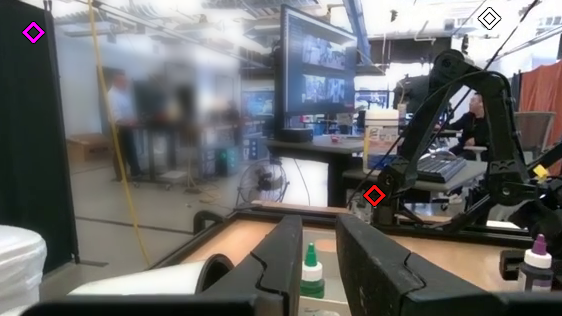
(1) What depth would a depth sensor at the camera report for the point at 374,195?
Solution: ~0.74m
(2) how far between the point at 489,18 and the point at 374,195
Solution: ~4.89m
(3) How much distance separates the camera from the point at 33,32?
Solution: ~1.94m
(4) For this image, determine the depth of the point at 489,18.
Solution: ~4.36m
